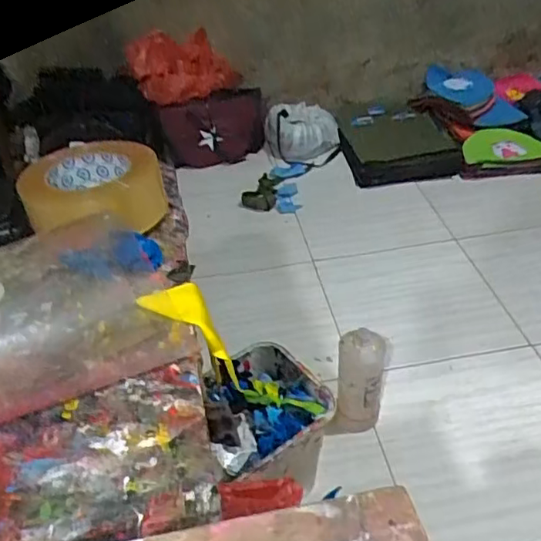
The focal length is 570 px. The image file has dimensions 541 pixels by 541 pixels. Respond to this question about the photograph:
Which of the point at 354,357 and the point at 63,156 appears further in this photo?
the point at 354,357

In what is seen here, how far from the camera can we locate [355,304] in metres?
1.434

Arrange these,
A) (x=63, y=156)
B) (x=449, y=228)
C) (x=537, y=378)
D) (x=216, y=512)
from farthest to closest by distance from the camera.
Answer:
(x=449, y=228)
(x=537, y=378)
(x=63, y=156)
(x=216, y=512)

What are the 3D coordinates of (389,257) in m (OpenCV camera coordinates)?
(0.329, -0.035, 1.579)

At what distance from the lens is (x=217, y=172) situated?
1876mm

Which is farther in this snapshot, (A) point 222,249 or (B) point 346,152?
(B) point 346,152

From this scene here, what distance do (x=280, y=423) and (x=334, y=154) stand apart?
4.325 ft

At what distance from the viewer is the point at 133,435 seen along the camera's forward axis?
36.9 centimetres

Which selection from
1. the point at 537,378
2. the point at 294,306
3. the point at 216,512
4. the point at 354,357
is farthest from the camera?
the point at 294,306

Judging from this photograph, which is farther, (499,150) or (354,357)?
(499,150)

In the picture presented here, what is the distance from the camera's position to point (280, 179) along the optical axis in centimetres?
184.2

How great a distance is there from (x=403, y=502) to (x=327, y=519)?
40 millimetres

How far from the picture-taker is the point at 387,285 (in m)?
1.490

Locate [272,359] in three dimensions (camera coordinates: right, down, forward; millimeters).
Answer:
(3, 154, 990)

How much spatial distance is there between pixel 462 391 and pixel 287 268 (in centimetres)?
53.5

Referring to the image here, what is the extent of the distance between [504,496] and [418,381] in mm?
283

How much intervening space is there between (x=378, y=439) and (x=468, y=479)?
6.95 inches

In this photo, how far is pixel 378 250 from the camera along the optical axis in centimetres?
163.2

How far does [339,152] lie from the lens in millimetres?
2012

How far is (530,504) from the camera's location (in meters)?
1.027

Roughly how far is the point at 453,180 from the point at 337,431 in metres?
1.067

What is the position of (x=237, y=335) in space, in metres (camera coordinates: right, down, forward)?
(-0.076, 0.152, 1.328)

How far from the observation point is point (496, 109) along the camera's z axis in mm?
2002
